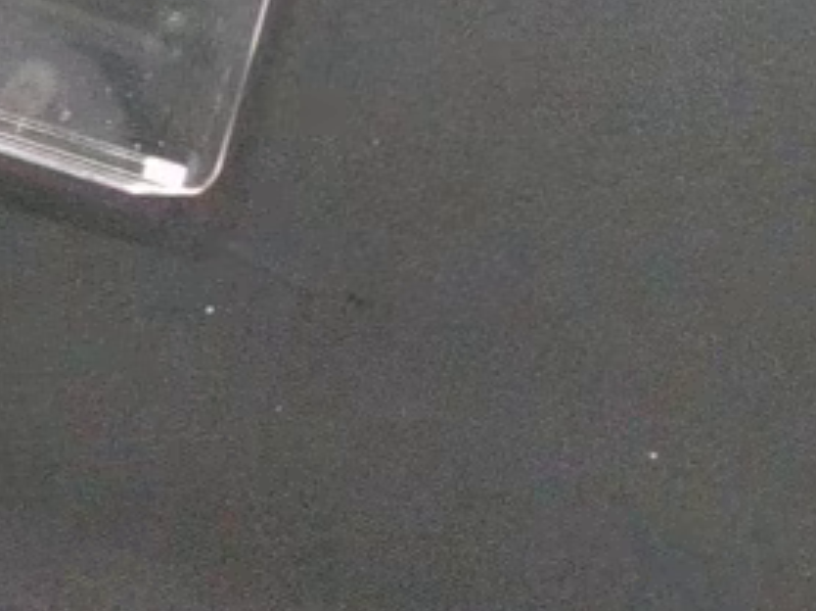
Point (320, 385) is 0.0cm above the table.
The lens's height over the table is 30.1cm.
